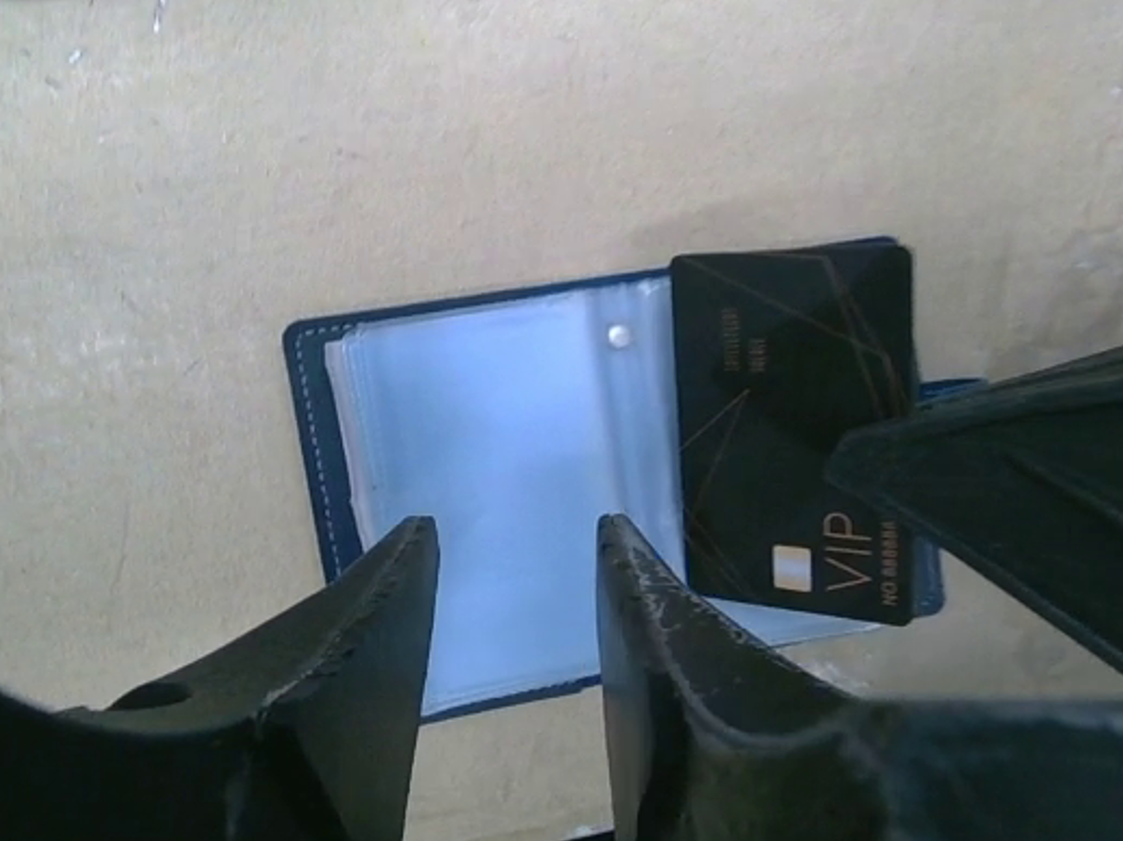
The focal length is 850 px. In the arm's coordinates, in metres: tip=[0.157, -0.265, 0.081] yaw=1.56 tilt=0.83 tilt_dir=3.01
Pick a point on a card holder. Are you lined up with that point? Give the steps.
Card holder: pixel (510, 417)
Where the gripper would land if lowered vertically: (493, 491)
Error right in the image ≈ 0.004 m
Error up in the image ≈ 0.019 m
Image right, in the arm's axes = (cos(yaw), sin(yaw)) = (cos(1.56), sin(1.56)) = (0.011, 1.000)
Image up, in the arm's axes = (-sin(yaw), cos(yaw)) = (-1.000, 0.011)
Move = error right × image right + error up × image up = 0.004 × (0.011, 1.000) + 0.019 × (-1.000, 0.011) = (-0.019, 0.004) m
New position = tip + move = (0.157, -0.265) + (-0.019, 0.004) = (0.138, -0.261) m
Length of the move = √((-0.019)² + 0.004²) = 0.019 m
Lined up (within 0.02 m)? 0.019 < 0.02, so yes
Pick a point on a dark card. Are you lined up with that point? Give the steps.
Dark card: pixel (794, 341)
Where the gripper would land if lowered vertically: (493, 491)
Error right in the image ≈ 0.067 m
Error up in the image ≈ 0.037 m
Image right, in the arm's axes = (cos(yaw), sin(yaw)) = (cos(1.56), sin(1.56)) = (0.011, 1.000)
Image up, in the arm's axes = (-sin(yaw), cos(yaw)) = (-1.000, 0.011)
Move = error right × image right + error up × image up = 0.067 × (0.011, 1.000) + 0.037 × (-1.000, 0.011) = (-0.036, 0.067) m
New position = tip + move = (0.157, -0.265) + (-0.036, 0.067) = (0.121, -0.198) m
Length of the move = √((-0.036)² + 0.067²) = 0.076 m
Lined up (within 0.02 m)? 0.076 ≥ 0.02, so no
